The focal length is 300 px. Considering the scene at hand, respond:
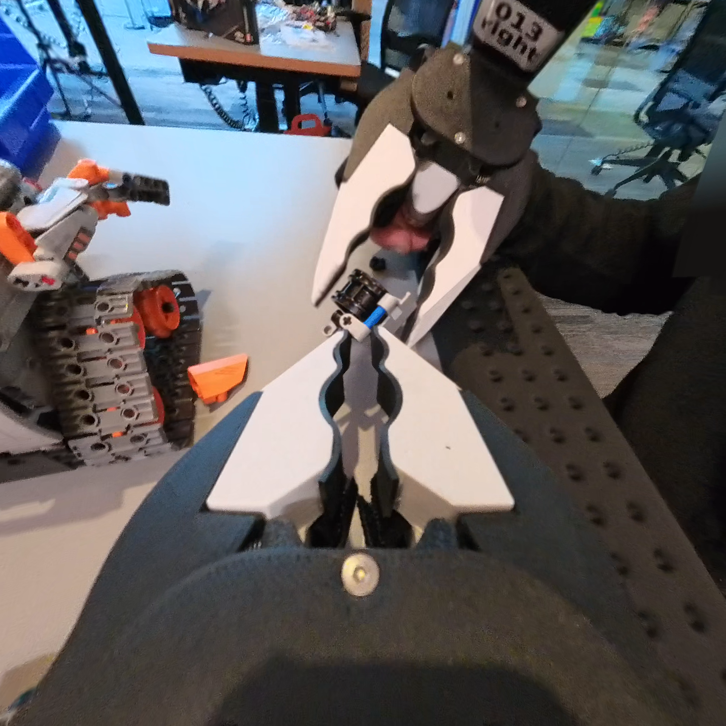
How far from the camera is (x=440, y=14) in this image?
5.152ft

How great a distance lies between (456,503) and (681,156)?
3.483 meters

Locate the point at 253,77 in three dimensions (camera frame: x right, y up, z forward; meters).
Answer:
(-0.423, 1.108, 1.181)

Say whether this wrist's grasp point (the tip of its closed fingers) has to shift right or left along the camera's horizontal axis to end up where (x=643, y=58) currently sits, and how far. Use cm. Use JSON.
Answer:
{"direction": "right", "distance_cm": 325.2}

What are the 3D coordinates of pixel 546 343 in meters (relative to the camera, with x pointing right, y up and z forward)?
(0.136, 0.015, 0.227)

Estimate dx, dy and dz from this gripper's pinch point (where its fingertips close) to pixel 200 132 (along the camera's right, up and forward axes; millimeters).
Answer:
(-232, 314, 284)

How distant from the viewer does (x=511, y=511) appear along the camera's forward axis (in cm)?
6.2

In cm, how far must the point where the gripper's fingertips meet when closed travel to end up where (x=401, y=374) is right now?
5.5

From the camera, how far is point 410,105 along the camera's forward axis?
0.539 ft

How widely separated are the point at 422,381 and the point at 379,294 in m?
0.068

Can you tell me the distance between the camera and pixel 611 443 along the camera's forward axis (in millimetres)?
183

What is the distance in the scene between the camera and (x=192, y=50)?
1.085 m

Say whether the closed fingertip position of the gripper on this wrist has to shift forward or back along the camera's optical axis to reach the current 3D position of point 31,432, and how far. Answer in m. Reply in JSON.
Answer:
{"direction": "back", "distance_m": 0.034}

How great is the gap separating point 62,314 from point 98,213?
0.185 feet

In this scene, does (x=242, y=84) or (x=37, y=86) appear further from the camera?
(x=242, y=84)

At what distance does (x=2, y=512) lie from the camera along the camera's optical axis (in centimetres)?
15.3

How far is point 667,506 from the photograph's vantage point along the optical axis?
0.165 m

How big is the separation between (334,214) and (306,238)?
0.162m

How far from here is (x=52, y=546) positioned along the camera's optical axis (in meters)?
0.147

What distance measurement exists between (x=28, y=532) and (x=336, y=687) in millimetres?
200

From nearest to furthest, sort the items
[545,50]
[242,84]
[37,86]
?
[545,50]
[37,86]
[242,84]

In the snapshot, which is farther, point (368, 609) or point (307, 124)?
point (307, 124)

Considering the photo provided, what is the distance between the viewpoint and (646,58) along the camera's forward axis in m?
3.544

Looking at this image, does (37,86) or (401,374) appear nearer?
(401,374)

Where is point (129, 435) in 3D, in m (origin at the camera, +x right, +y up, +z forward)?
(-0.110, -0.034, 0.144)

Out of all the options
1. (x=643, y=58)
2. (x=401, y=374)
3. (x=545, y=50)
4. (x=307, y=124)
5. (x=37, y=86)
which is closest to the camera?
(x=401, y=374)

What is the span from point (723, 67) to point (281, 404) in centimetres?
328.3
